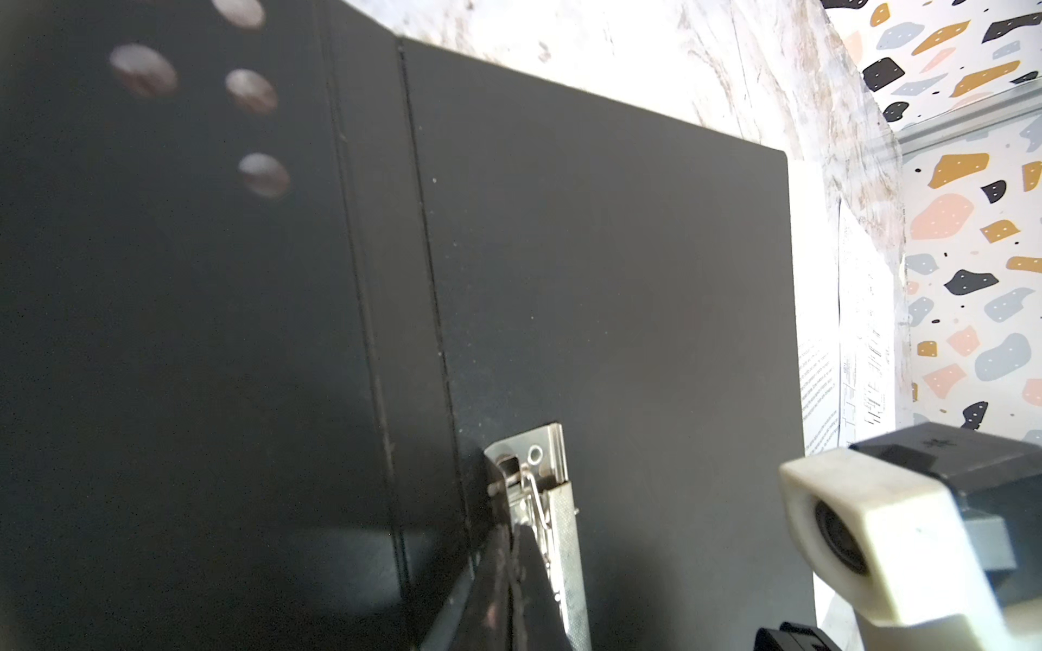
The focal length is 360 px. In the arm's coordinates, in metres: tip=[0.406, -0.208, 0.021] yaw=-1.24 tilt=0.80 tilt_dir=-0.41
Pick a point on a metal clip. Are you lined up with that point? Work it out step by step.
Metal clip: at (529, 489)
Where the gripper would land if lowered vertically: (496, 542)
Error right in the image ≈ 0.009 m
Error up in the image ≈ 0.012 m
Image right, in the arm's axes = (cos(yaw), sin(yaw)) = (cos(-1.24), sin(-1.24)) = (0.325, -0.946)
Image up, in the arm's axes = (-sin(yaw), cos(yaw)) = (0.946, 0.325)
Move = error right × image right + error up × image up = 0.009 × (0.325, -0.946) + 0.012 × (0.946, 0.325) = (0.014, -0.005) m
New position = tip + move = (0.406, -0.208) + (0.014, -0.005) = (0.420, -0.213) m
Length of the move = √(0.014² + (-0.005)²) = 0.015 m
Lined up (within 0.02 m)? 0.015 < 0.02, so yes
